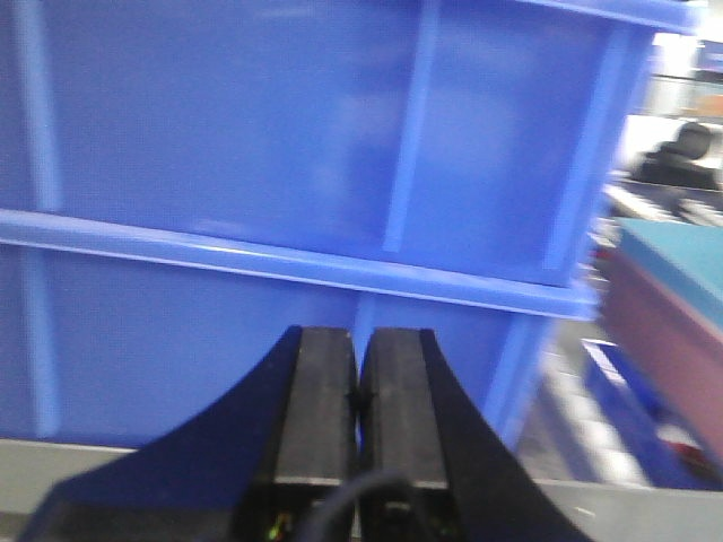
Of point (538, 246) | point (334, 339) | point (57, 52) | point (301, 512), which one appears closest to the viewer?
point (301, 512)

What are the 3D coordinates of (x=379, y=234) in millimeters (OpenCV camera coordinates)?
(17, -7, 307)

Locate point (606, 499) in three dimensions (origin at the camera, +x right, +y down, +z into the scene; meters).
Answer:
(0.178, 0.175, 0.387)

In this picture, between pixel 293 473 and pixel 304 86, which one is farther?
pixel 304 86

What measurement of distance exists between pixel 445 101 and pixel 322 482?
22.9 cm

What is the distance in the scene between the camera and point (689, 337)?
46.5cm

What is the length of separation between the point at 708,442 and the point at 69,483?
0.53 m

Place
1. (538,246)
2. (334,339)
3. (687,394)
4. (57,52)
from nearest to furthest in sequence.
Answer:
(334,339) → (57,52) → (538,246) → (687,394)

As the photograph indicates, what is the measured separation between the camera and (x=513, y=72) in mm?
267

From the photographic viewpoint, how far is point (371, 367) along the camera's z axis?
101 mm

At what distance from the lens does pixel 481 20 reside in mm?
255

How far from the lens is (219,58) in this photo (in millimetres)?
262

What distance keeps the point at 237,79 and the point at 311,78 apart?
0.115 feet

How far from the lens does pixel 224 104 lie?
27.1cm

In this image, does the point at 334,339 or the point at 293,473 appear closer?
the point at 293,473

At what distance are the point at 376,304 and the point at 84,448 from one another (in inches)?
8.04

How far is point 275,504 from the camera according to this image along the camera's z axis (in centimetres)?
7.5

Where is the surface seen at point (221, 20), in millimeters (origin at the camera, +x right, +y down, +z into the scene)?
(-58, -103, 255)

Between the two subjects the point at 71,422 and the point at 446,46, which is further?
the point at 71,422

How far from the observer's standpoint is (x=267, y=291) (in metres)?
0.32

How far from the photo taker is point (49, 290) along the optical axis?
0.31 m

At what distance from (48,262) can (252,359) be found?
0.409ft

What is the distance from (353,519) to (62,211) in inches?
10.57
